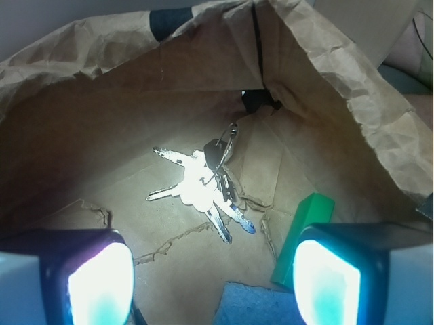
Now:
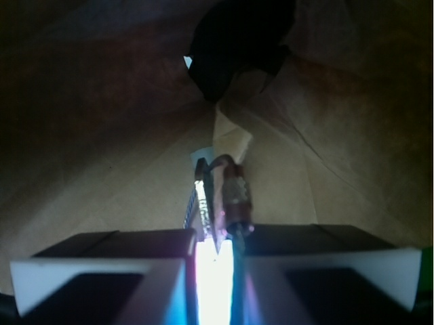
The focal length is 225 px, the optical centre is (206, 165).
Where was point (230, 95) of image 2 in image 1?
[258, 112]
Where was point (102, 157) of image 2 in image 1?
[195, 126]
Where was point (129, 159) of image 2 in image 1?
[205, 130]
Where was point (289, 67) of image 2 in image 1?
[284, 108]
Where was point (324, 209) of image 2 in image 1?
[282, 174]
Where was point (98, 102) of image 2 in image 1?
[200, 103]
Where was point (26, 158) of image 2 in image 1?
[168, 119]
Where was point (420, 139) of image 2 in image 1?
[338, 156]
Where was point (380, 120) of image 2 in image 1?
[321, 142]
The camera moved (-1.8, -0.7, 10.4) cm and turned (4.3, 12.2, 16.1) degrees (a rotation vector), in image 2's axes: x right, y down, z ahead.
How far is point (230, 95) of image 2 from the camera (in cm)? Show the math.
In image 1: (258, 112)
Lens distortion: small
With the camera's turn undone = (258, 112) rotated by (-4.3, -12.2, -16.1) degrees = (196, 125)
Parallax in x = 196 - 230 = -34 px
Pixels from centre = 196 - 206 = -10 px
Depth = (focal length × move right - pixels from centre × move ahead) / parallax = (225 × (-1.8) - (-10) × 10.4) / (-34) = (-405 - (-104)) / (-34) = -301 / (-34) = 8.9 cm
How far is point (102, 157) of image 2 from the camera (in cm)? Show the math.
In image 1: (195, 126)
Lens distortion: small
With the camera's turn undone = (195, 126) rotated by (-4.3, -12.2, -16.1) degrees = (138, 153)
Parallax in x = 138 - 102 = 36 px
Pixels from centre = 138 - 206 = -68 px
Depth = (focal length × move right - pixels from centre × move ahead) / parallax = (225 × (-1.8) - (-68) × 10.4) / 36 = (-405 - (-707.2)) / 36 = 302.2 / 36 = 8.4 cm
